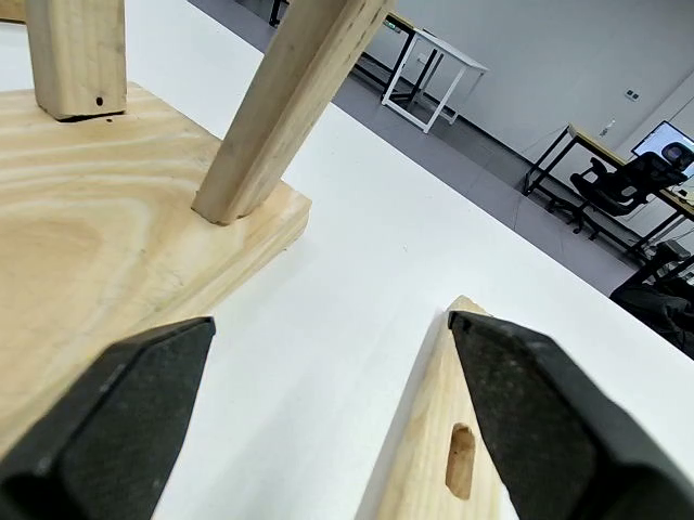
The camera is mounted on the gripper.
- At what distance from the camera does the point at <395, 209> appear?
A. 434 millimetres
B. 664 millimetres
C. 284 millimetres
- C.
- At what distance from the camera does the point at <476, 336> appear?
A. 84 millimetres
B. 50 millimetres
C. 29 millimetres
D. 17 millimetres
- A.
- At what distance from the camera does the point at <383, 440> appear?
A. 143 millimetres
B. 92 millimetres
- A.
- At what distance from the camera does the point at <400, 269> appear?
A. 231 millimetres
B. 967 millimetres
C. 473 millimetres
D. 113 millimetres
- A.
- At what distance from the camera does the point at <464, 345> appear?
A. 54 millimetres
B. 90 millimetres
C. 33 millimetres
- B.
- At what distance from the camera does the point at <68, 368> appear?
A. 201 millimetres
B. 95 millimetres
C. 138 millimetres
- B.
